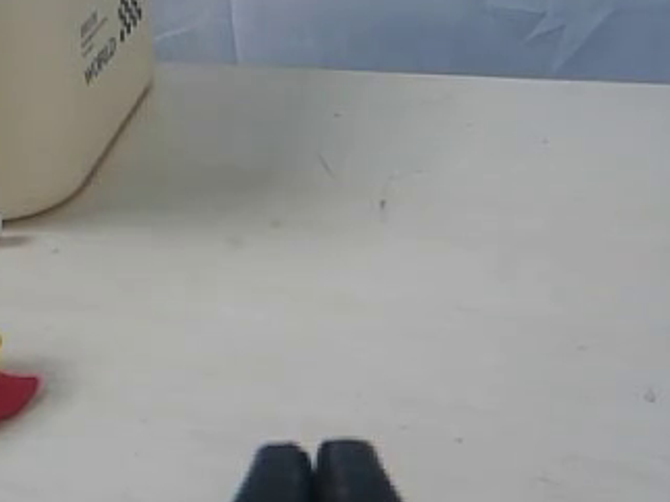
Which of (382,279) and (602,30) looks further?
(602,30)

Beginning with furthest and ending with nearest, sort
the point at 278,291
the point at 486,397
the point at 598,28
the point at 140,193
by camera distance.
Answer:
the point at 598,28
the point at 140,193
the point at 278,291
the point at 486,397

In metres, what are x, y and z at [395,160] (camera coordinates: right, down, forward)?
(0.034, -0.052, 0.583)

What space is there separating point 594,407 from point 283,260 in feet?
0.552

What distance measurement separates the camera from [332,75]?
2.260 ft

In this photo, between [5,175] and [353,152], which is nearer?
[5,175]

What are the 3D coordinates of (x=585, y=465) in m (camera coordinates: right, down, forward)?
(0.091, 0.078, 0.377)

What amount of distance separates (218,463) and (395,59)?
0.506 meters

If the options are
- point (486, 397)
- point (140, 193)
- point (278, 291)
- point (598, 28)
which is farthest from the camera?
point (598, 28)

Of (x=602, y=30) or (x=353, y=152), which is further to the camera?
(x=602, y=30)

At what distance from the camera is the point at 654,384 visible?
41.3cm

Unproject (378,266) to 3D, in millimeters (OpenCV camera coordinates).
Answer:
(21, 7, 491)

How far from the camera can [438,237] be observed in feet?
1.683

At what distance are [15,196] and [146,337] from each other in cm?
13.1

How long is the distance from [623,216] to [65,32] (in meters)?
0.297

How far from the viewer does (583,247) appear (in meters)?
0.500

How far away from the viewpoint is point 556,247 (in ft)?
1.644

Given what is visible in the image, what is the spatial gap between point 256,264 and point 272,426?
0.382ft

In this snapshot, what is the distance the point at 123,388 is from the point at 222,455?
60 mm

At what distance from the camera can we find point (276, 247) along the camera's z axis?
507 mm

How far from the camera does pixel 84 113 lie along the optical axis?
21.64 inches

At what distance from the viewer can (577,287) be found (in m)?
0.472

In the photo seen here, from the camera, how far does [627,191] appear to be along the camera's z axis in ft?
1.792
